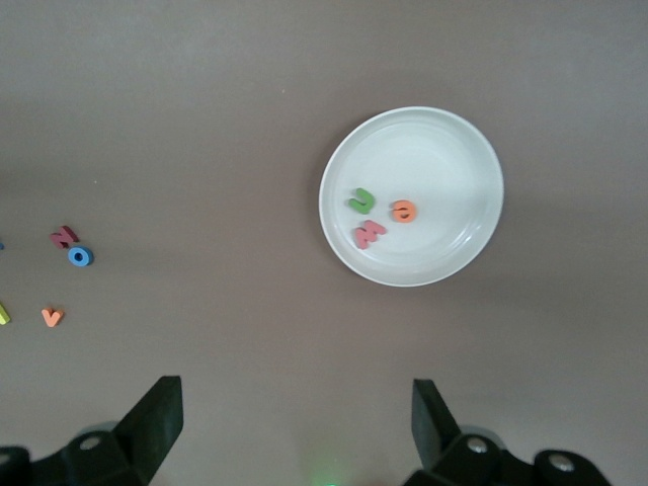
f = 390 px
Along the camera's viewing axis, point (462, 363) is 519 millimetres out.
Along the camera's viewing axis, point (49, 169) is 446 millimetres out.
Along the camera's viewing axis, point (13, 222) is 468 millimetres out.
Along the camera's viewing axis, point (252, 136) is 428 millimetres out.
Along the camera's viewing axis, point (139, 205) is 457 millimetres out.
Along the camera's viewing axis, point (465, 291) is 484 millimetres out.
